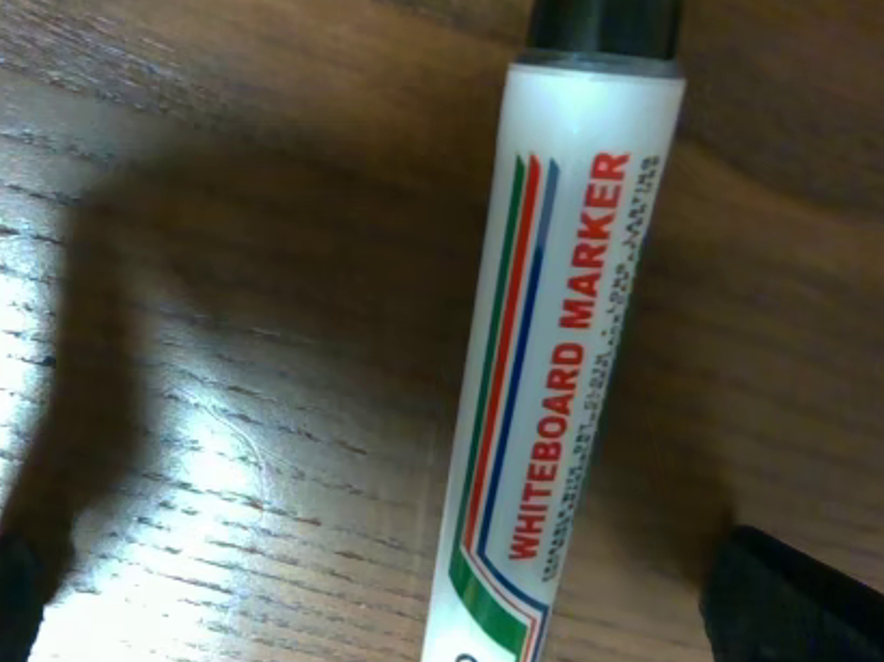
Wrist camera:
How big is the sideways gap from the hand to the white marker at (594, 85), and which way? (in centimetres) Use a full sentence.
The left/right gap between the gripper fingers and the white marker at (594, 85) measures 2.1 centimetres to the right.

